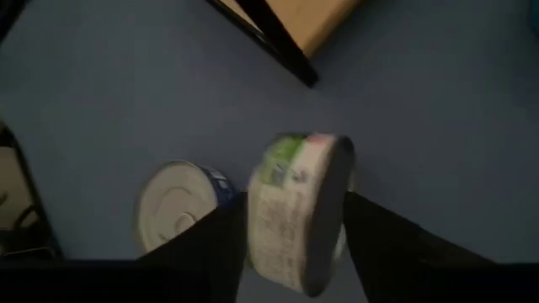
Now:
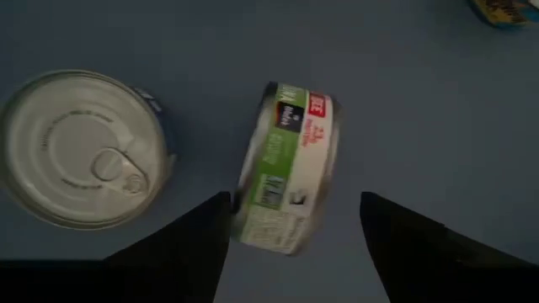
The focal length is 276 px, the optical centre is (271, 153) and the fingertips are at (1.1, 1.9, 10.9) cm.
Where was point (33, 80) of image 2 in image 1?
[152, 172]
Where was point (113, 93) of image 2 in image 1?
[193, 173]
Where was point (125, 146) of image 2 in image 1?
[195, 211]
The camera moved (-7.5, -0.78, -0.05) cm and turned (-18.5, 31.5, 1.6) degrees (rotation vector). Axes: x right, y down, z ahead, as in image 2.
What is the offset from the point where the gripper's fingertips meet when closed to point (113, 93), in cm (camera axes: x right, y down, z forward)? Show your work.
In image 1: (193, 173)
Lens distortion: small
With the camera's turn undone = (193, 173) rotated by (18.5, -31.5, -1.6) degrees = (-38, 75)
Parallax in x = -38 - 113 = -151 px
Pixels from centre = -38 - 271 = -309 px
Depth = (focal length × move right - pixels from centre × move ahead) / parallax = (276 × (-7.5) - (-309) × (-0.05)) / (-151) = (-2070 - 15.45) / (-151) = -2085.45 / (-151) = 13.8 cm
Right of the camera = (x - centre x) × depth / focal length = (113 - 271) × 13.8 / 276 = -7.9 cm
Down from the camera = (y - centre y) × depth / focal length = (93 - 153) × 13.8 / 276 = -3.0 cm
From the fingertips = (right, down, depth) - fingertips = (-7.9, -3.0, 13.8) - (1.1, 1.9, 10.9) = (-9.0, -4.9, 2.9) cm
Between the fingers? no
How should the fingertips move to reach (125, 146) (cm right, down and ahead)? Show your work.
In image 1: (195, 211)
Lens distortion: small
With the camera's turn undone = (195, 211) rotated by (18.5, -31.5, -1.6) degrees = (-19, 129)
Parallax in x = -19 - 125 = -144 px
Pixels from centre = -19 - 271 = -290 px
Depth = (focal length × move right - pixels from centre × move ahead) / parallax = (276 × (-7.5) - (-290) × (-0.05)) / (-144) = (-2070 - 14.5) / (-144) = -2084.5 / (-144) = 14.5 cm
Right of the camera = (x - centre x) × depth / focal length = (125 - 271) × 14.5 / 276 = -7.7 cm
Down from the camera = (y - centre y) × depth / focal length = (146 - 153) × 14.5 / 276 = -0.4 cm
From the fingertips = (right, down, depth) - fingertips = (-7.7, -0.4, 14.5) - (1.1, 1.9, 10.9) = (-8.8, -2.3, 3.6) cm
Between the fingers? no
